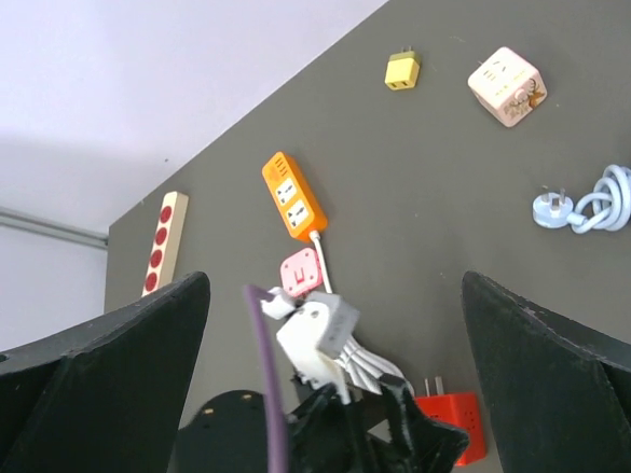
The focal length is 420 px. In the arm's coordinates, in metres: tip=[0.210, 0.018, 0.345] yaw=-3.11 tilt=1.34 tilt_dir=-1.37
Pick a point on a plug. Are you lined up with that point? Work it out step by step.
Plug: pixel (451, 408)
Where the gripper would land if it went straight down: (546, 358)
Offset right in the image ≈ -0.082 m
Offset up in the image ≈ -0.044 m
Image right, in the arm's axes = (cos(yaw), sin(yaw)) = (cos(-3.11), sin(-3.11)) = (-1.000, -0.032)
Image up, in the arm's axes = (-sin(yaw), cos(yaw)) = (0.032, -1.000)
Move = offset right × image right + offset up × image up = -0.082 × (-1.000, -0.032) + (-0.044) × (0.032, -1.000) = (0.081, 0.047) m
New position = tip + move = (0.210, 0.018) + (0.081, 0.047) = (0.291, 0.065) m
Distance to move = √(0.081² + 0.047²) = 0.094 m
Lined up (within 0.02 m)? 0.094 ≥ 0.02, so no
